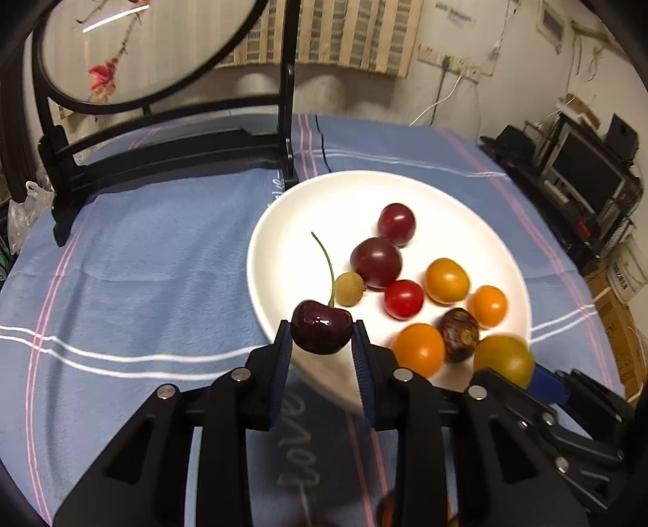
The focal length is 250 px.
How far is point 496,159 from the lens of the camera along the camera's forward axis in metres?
0.886

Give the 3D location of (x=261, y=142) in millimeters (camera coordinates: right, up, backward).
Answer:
(-72, 150, -270)

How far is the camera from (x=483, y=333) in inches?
7.01

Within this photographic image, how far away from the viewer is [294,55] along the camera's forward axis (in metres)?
0.196

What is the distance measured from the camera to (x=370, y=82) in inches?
29.87

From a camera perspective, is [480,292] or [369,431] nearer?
[369,431]

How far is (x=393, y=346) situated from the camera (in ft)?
0.469

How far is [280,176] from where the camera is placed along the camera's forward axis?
304 millimetres

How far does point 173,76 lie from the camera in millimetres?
179

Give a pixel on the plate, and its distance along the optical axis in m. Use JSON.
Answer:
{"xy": [284, 227], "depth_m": 0.212}

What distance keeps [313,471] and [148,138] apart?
1.833ft

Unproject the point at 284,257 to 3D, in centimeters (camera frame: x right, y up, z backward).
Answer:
(-2.9, 0.7, -20.1)

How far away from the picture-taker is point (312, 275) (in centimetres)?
20.2

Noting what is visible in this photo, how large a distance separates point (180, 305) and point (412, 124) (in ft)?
3.616

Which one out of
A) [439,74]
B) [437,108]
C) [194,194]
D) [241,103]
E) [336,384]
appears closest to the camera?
[336,384]

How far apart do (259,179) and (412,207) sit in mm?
190

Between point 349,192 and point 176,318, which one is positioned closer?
point 176,318

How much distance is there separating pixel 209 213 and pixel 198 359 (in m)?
0.162

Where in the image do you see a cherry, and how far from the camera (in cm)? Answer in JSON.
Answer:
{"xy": [322, 326], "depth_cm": 10.5}
